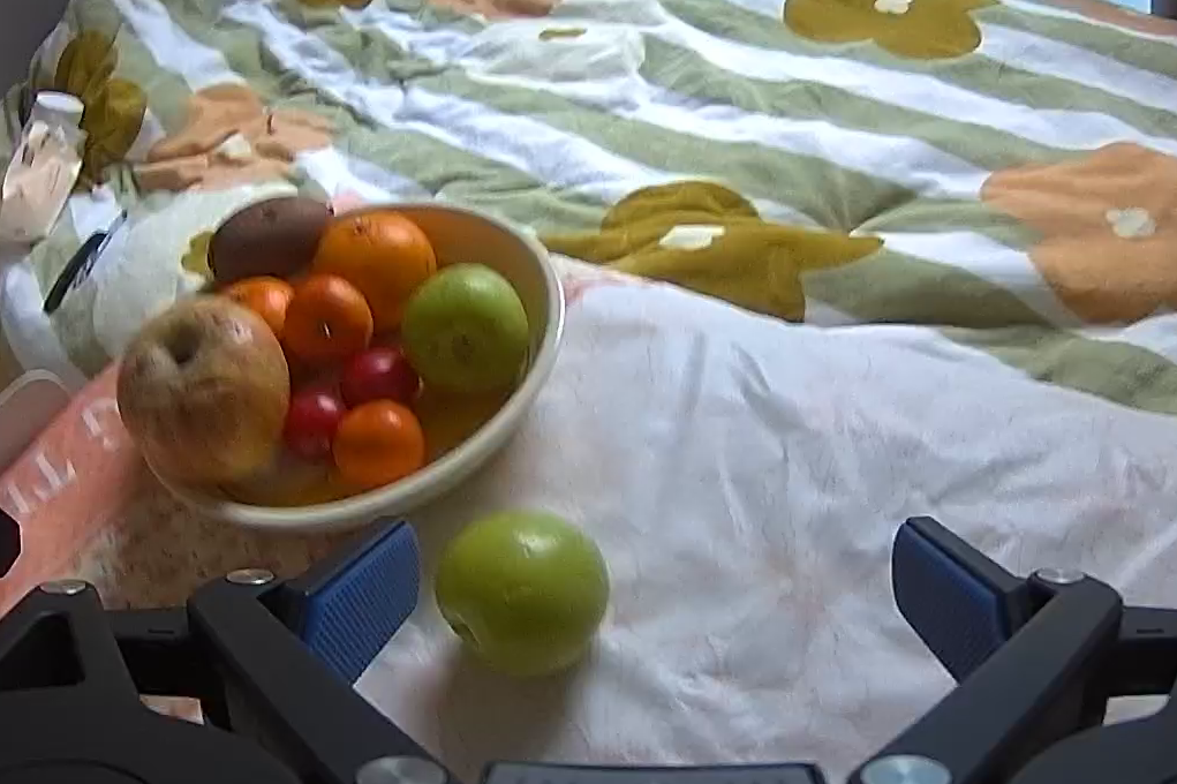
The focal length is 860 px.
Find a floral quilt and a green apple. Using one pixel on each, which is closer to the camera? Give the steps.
Floral quilt: pixel (1147, 212), depth ≈ 71.3 cm
Green apple: pixel (520, 582), depth ≈ 25.0 cm
Depths: 25.0 < 71.3
Answer: green apple
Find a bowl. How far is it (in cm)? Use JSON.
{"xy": [462, 233], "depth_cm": 42.1}
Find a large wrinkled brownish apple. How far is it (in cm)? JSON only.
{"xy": [200, 390], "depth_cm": 27.9}
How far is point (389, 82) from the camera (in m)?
1.056
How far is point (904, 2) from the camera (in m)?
1.030
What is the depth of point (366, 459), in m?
0.313
